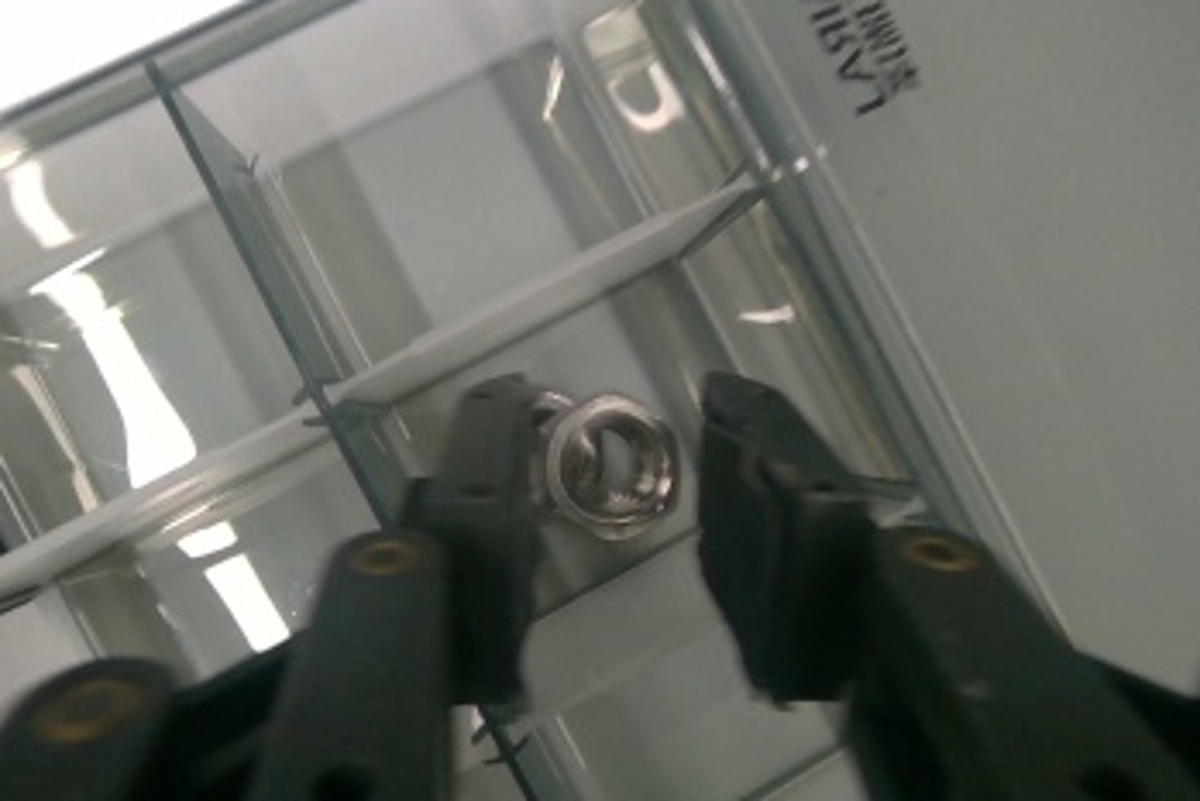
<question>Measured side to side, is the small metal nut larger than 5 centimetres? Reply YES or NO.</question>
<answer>NO</answer>
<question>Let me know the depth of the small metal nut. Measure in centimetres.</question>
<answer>12.4</answer>
